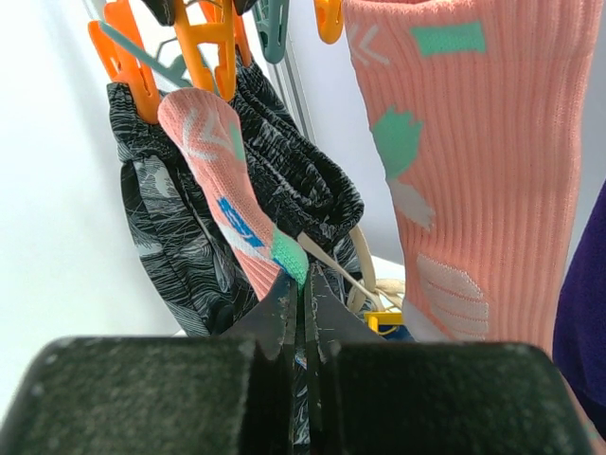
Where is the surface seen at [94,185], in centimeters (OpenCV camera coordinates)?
(-25.3, -5.4, 43.7)

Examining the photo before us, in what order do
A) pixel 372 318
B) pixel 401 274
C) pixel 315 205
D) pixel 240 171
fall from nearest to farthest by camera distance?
pixel 240 171, pixel 315 205, pixel 372 318, pixel 401 274

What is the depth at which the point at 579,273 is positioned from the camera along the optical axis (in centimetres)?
18.2

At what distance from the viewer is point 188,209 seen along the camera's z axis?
0.205 m

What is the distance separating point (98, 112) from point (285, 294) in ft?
1.386

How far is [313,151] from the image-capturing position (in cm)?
26.4

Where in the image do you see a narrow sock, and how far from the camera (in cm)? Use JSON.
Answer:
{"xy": [227, 190], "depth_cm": 11.8}

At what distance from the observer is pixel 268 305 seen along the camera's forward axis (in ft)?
0.325

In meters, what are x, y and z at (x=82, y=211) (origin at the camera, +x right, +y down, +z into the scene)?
(-0.265, -0.022, 0.435)

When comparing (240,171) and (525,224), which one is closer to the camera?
(240,171)

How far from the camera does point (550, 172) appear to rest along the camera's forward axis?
131 mm

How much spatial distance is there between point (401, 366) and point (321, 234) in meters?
0.211

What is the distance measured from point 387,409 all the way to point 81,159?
1.584 ft

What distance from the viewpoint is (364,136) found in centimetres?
54.5

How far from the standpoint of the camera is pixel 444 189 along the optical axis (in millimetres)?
165

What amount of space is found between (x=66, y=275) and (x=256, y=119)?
1.118 ft

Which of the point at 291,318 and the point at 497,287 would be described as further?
the point at 497,287

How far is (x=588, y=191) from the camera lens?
14.46 inches

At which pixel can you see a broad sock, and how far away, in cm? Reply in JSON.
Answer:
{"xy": [473, 161], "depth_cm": 14.7}
